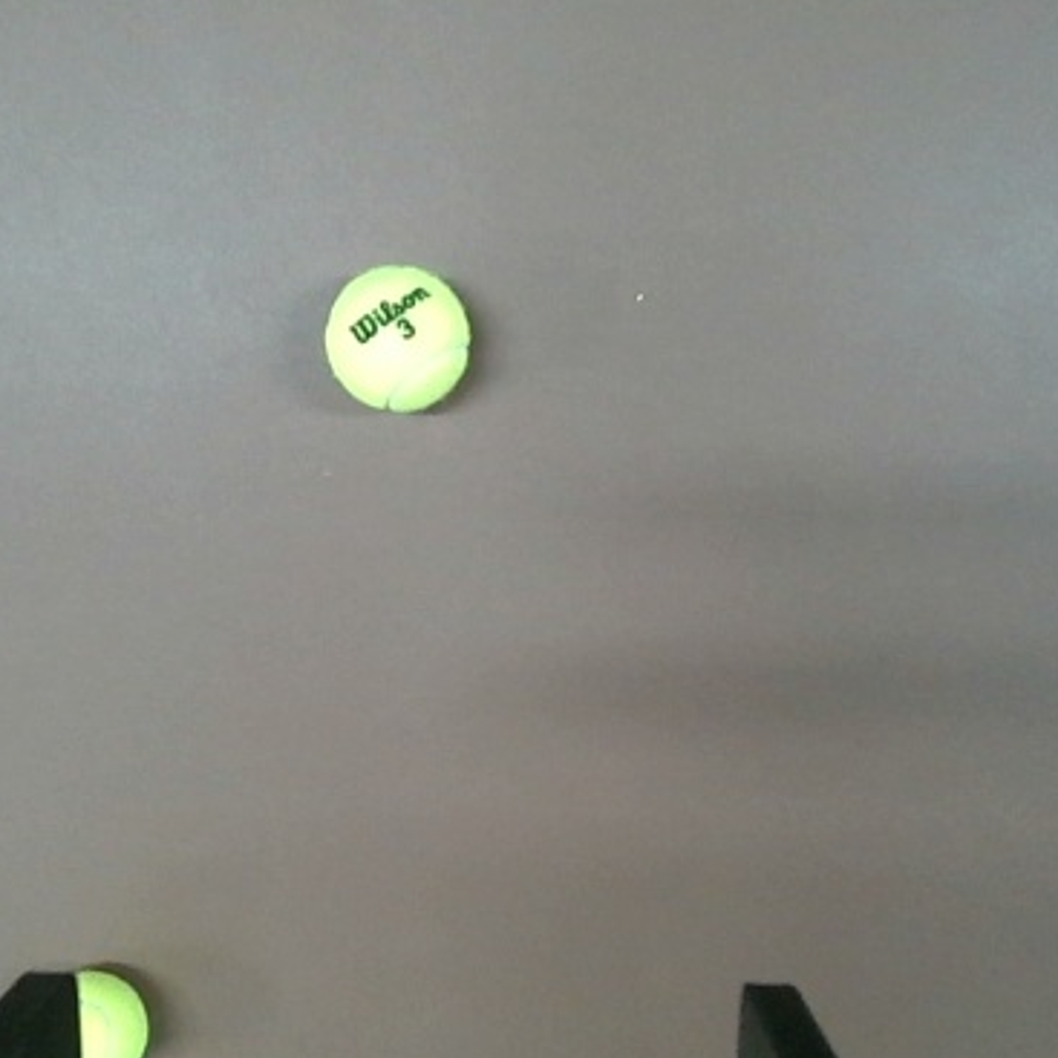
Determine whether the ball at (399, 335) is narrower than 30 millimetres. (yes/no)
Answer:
No
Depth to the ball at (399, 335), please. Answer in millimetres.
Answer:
517 millimetres
